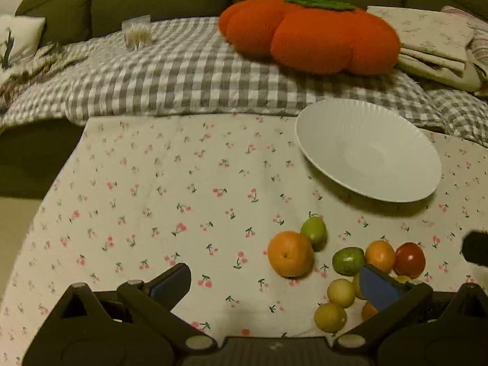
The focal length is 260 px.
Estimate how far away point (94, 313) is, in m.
0.062
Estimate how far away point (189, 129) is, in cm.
37.4
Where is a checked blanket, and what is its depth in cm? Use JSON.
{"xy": [181, 72], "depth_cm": 37.7}
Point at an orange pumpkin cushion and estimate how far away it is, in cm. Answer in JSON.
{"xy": [309, 36], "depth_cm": 33.0}
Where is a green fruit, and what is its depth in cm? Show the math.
Location: (313, 228)
Edge pixels: (307, 219), (325, 244)
Apparent span = √((325 − 307)² + (244 − 219)²) = 31 px
True span ≈ 3.2 cm
Distance = focal length × true span / apparent span = 260 × 3.2 / 31 = 26.8 cm
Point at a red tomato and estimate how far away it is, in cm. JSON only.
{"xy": [409, 260], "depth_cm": 23.6}
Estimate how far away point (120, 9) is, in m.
0.604
